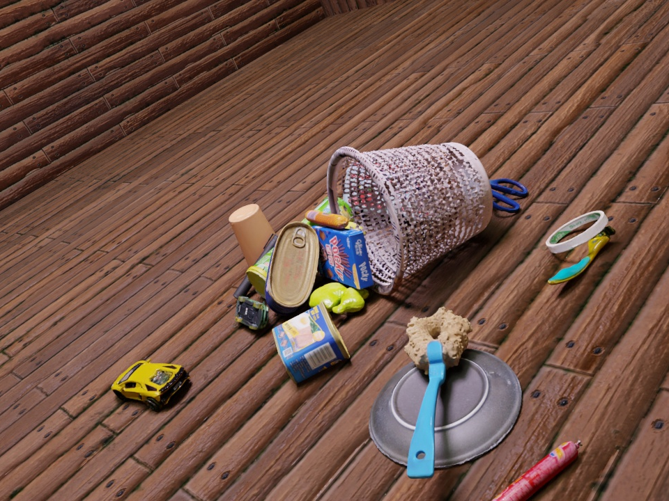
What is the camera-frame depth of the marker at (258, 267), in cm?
111.7
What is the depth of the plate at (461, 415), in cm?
72.4
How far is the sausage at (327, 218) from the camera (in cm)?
102.8
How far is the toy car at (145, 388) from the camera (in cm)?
97.4
